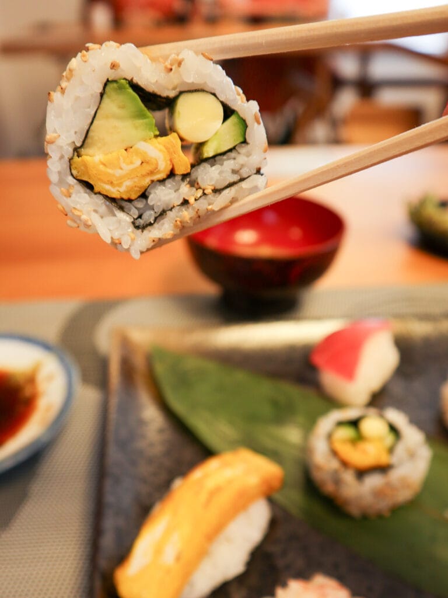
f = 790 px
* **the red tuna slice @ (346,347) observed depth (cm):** 29.2
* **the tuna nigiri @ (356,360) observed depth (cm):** 28.5
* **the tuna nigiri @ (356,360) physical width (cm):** 2.7
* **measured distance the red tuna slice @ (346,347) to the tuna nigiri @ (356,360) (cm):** 0.9
